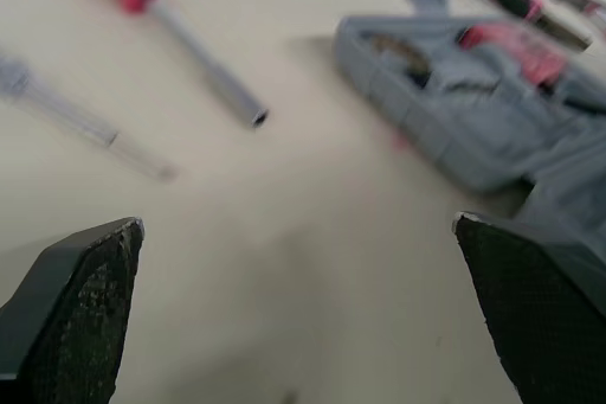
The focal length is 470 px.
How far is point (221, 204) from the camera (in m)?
0.146
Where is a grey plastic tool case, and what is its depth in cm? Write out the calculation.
Location: (494, 138)
Opposite edges: (351, 16), (568, 156)
Apparent span = √((568 - 351)² + (156 - 16)²) = 258 px
Actual span ≈ 12.2 cm
Depth = focal length · actual span / apparent span = 470 · 12.2 / 258 = 22.2 cm
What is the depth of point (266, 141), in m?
0.176
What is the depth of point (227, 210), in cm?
14.4
